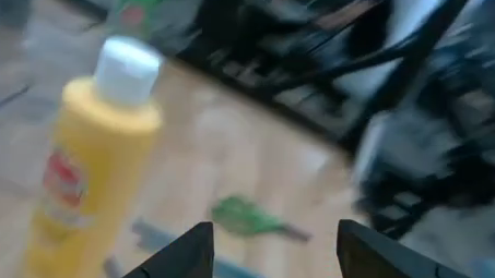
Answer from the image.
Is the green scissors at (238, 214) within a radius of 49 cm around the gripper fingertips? yes
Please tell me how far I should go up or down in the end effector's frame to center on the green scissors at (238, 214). down by 12.6 cm
